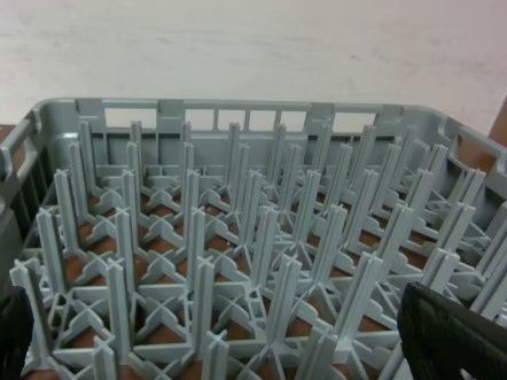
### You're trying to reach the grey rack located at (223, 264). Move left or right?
Right

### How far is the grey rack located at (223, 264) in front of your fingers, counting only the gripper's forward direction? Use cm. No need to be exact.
20cm

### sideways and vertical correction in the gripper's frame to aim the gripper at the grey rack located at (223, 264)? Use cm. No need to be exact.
Right by 1cm / down by 13cm

